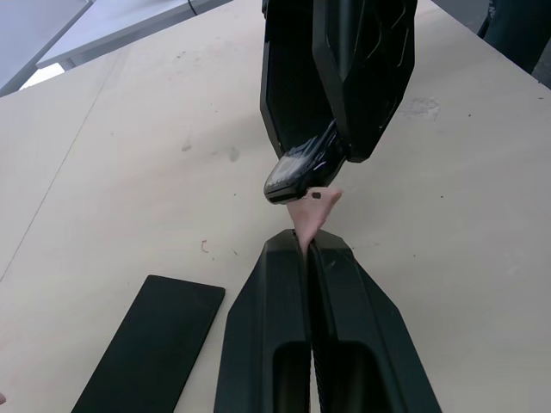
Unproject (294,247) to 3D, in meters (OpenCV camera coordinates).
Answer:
(0.006, 0.010, 0.080)

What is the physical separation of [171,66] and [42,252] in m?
0.283

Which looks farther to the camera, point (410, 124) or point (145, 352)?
point (410, 124)

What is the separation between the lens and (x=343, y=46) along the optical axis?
0.082 metres

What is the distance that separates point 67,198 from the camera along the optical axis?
306 millimetres

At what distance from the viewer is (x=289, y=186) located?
0.090 metres

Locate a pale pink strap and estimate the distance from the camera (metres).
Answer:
(314, 209), 0.085 metres

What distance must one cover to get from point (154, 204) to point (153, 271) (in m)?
0.062

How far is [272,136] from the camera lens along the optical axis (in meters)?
0.126

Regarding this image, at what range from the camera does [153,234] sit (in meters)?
0.229

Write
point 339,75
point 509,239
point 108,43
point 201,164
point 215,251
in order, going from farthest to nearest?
point 108,43 > point 201,164 > point 215,251 > point 509,239 > point 339,75

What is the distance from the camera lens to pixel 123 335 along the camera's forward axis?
0.581 ft

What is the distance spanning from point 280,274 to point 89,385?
5.96 inches

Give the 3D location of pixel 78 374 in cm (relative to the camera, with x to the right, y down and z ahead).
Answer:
(-10.3, 9.0, 17.9)

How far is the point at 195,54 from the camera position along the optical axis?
433mm

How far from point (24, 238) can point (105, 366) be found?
178 millimetres

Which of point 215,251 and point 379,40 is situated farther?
point 215,251

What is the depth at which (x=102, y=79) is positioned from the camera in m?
0.505
